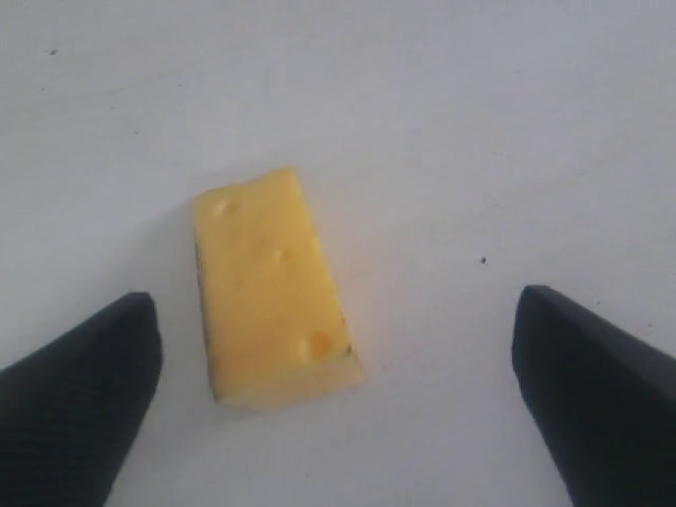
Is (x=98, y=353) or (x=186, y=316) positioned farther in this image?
(x=186, y=316)

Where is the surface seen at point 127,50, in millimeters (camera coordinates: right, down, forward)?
(-71, -61, 179)

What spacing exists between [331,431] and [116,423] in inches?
3.30

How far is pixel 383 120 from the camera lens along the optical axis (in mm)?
173

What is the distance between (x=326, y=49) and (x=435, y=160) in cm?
5.3

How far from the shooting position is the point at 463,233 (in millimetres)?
168

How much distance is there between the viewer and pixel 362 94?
0.570 ft

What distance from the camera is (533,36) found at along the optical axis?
6.85 inches

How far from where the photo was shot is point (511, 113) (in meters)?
0.17

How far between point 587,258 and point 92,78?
173mm

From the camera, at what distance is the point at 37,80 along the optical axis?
179mm

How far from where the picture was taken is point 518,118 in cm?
17.1

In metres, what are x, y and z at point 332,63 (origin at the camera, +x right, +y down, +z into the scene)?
(-0.001, -0.056, 0.175)

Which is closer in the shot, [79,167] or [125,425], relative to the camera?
[125,425]

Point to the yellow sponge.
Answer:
(274, 286)

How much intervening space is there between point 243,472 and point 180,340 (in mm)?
45

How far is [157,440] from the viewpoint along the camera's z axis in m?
0.16
